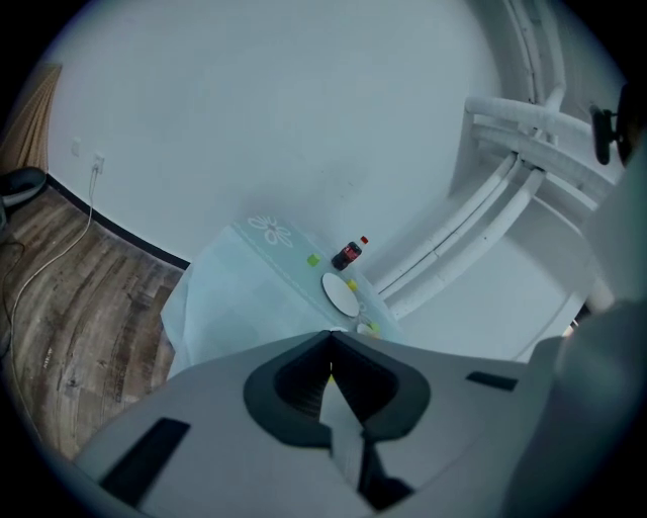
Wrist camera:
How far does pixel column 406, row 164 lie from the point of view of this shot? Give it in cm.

70.9 cm

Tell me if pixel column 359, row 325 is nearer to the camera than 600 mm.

yep

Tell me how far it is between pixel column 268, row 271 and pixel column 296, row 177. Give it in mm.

523 mm

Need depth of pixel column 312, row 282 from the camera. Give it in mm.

393 mm

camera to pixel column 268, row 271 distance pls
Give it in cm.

29.7 cm

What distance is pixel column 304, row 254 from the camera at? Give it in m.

0.472 m

